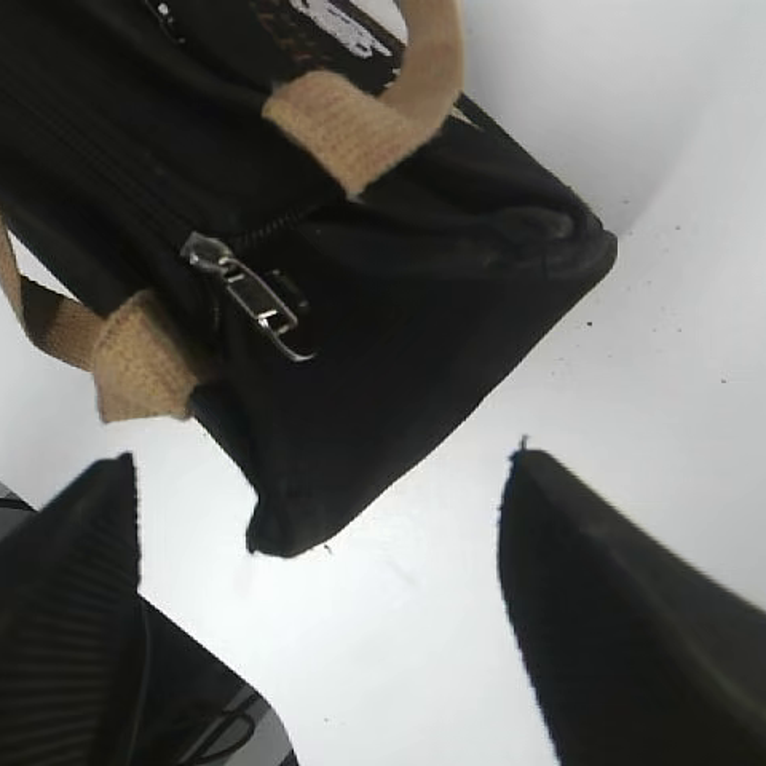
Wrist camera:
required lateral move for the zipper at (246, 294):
Left
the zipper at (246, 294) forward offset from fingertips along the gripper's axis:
6.5 cm
